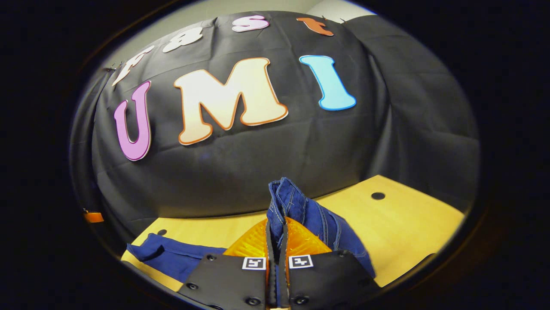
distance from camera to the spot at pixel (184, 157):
17.1 inches
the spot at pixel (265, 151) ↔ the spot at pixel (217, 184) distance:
9.3 inches
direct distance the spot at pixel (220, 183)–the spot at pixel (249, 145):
8.1 inches
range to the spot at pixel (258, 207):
20.8 inches
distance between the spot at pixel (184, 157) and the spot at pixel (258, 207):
14.5 inches
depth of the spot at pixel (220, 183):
19.3 inches
